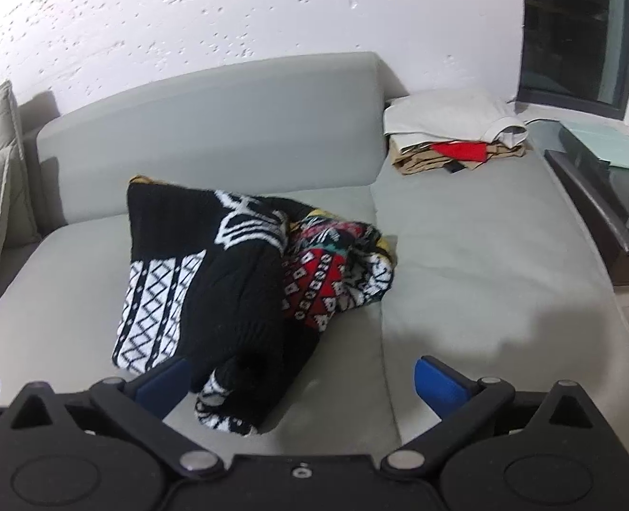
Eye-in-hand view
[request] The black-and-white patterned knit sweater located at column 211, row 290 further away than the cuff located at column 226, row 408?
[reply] yes
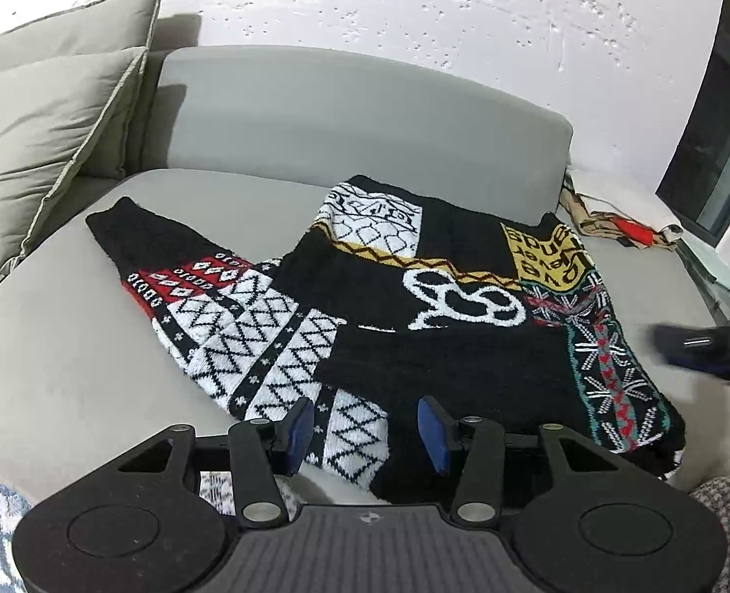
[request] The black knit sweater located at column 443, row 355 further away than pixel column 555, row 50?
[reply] no
